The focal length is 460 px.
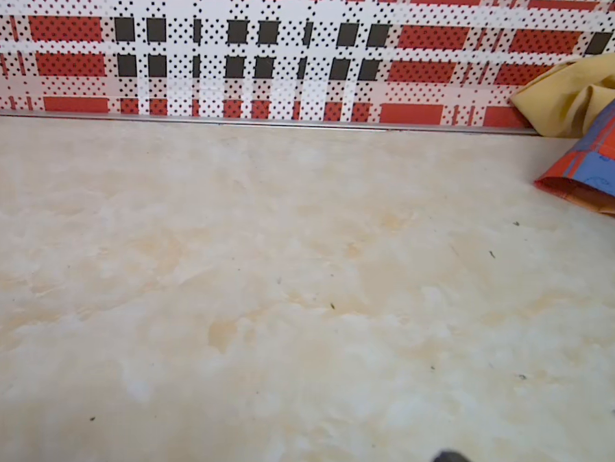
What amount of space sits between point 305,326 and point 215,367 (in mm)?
59

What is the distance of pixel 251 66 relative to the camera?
472 millimetres

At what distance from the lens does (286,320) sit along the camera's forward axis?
0.274 metres

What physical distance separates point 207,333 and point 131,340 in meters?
0.042

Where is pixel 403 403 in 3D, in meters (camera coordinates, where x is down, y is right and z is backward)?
(0.080, 0.044, -0.249)

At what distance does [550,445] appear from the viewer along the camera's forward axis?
25.1 cm

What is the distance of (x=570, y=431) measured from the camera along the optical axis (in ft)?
0.853

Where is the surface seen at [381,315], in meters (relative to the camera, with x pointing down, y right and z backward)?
(0.046, 0.040, -0.291)

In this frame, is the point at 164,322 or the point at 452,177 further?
the point at 452,177

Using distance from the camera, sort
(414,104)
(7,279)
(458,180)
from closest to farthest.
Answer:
(7,279) < (458,180) < (414,104)

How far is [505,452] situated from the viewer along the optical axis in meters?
0.243

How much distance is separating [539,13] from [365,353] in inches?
15.81

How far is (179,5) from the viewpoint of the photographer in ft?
1.367

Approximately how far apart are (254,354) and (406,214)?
175 mm

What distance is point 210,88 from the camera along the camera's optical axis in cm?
47.5

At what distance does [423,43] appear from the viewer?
0.501m

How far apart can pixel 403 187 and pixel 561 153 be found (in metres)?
0.180

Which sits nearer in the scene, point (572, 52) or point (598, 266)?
point (598, 266)

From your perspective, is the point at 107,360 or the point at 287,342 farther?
the point at 287,342

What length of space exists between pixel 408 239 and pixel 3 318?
26.8 cm

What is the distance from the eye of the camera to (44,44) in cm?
40.1

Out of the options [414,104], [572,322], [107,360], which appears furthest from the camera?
[414,104]

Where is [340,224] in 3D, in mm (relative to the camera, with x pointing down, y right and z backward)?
(-5, 20, -350)
